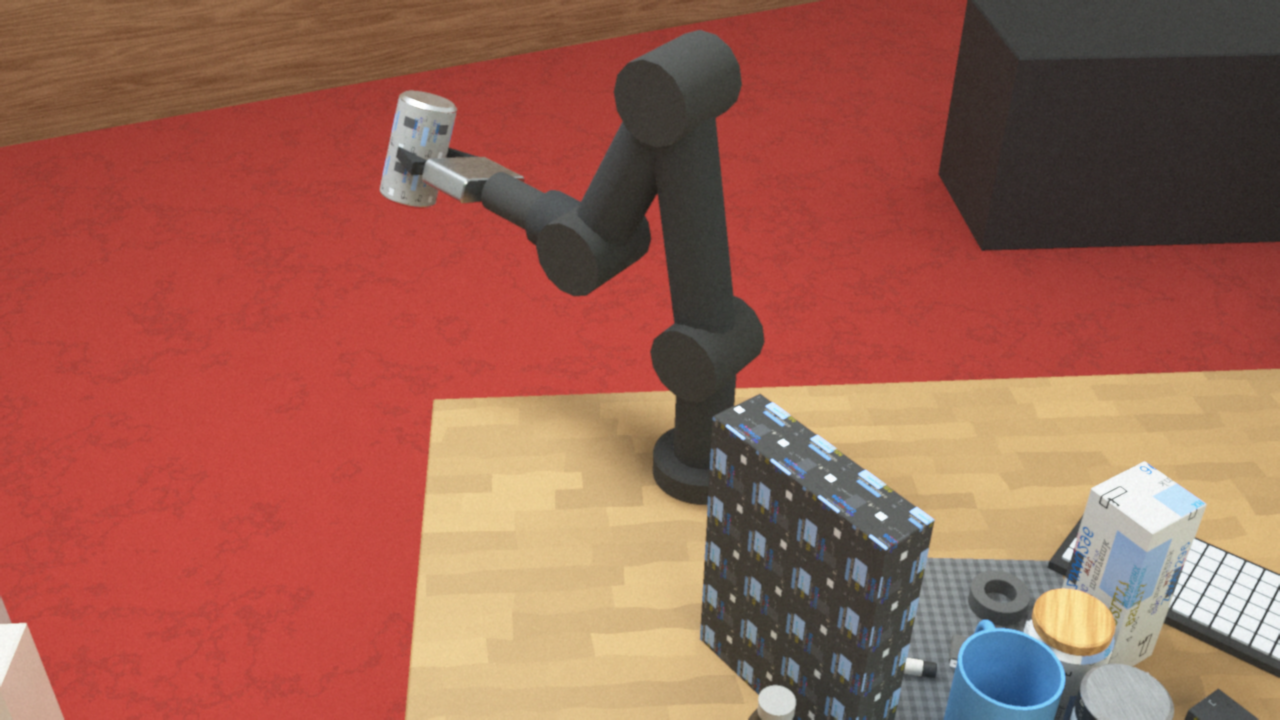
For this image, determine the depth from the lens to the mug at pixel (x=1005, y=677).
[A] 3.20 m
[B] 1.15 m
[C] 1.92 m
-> [B]
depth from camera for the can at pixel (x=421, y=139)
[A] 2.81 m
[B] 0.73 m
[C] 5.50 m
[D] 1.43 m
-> [D]
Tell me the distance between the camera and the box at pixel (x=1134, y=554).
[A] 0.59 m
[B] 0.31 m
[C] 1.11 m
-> [C]
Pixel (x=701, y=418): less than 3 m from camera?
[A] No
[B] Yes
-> [B]
